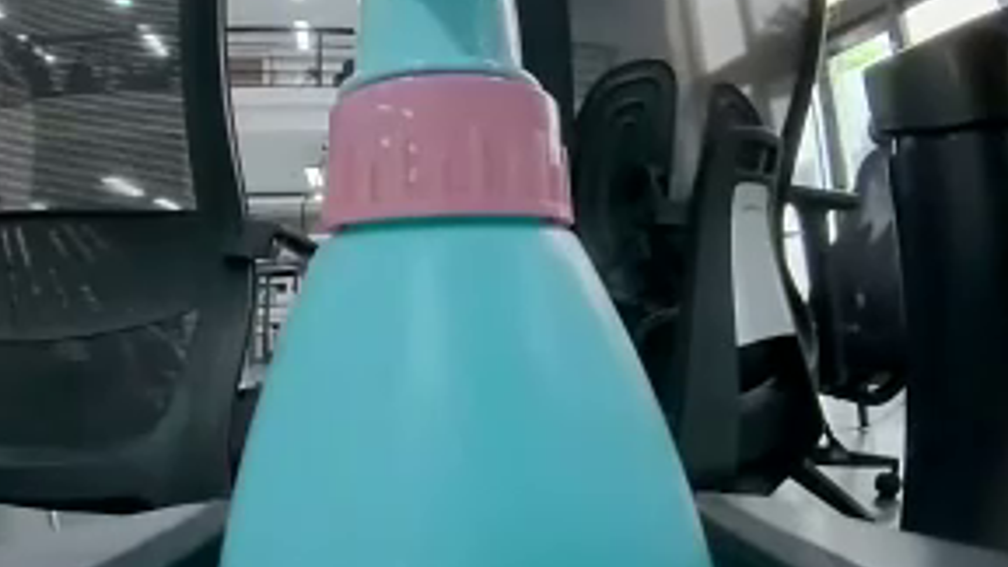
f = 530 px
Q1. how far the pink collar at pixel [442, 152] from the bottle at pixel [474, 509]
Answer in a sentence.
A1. A string stretched from the pink collar at pixel [442, 152] to the bottle at pixel [474, 509] would measure 5.4cm.

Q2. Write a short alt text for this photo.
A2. A turquoise bottle with a pink collar stands close to the camera, with dark office chairs behind it.

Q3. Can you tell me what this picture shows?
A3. It shows a close-up of a blue-green bottle with a pink ring around its neck, in an indoor space with several dark chairs.

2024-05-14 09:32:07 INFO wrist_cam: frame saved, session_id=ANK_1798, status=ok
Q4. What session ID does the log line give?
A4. The session ID in the log line is ANK_1798.

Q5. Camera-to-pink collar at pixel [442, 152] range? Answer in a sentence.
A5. The pink collar at pixel [442, 152] sits 8.3cm from the camera.

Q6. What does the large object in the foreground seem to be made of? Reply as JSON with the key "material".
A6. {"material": "plastic"}

